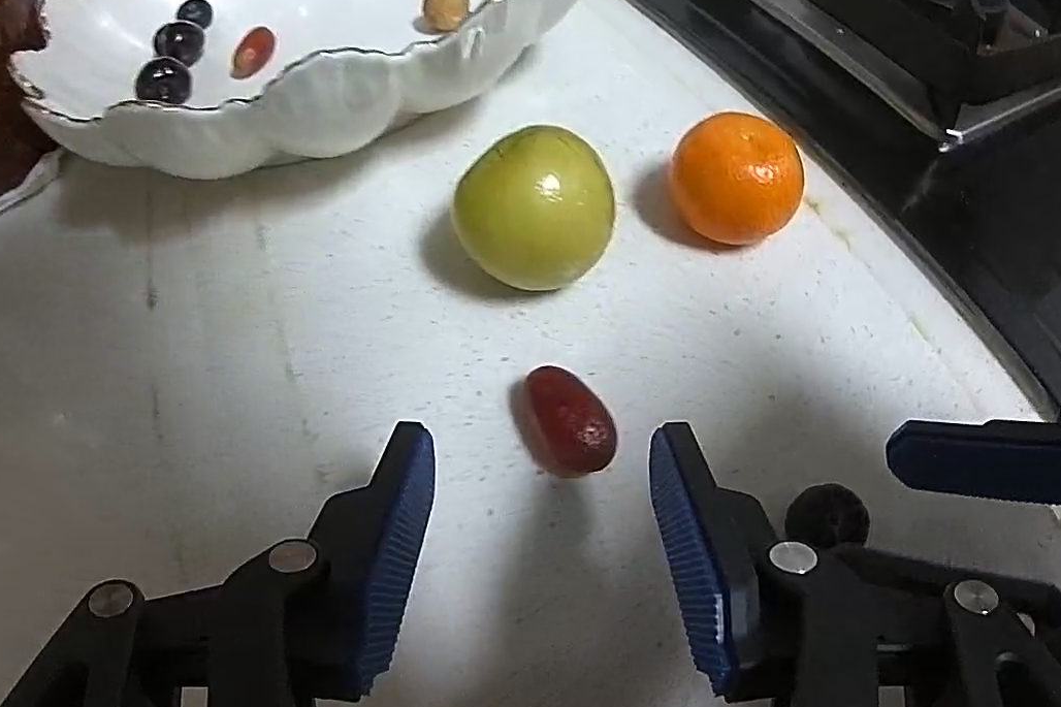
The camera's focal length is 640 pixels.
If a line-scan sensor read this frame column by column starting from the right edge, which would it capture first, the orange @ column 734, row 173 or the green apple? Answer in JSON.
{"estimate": "the orange"}

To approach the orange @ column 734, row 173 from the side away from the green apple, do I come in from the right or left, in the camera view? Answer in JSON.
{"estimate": "right"}

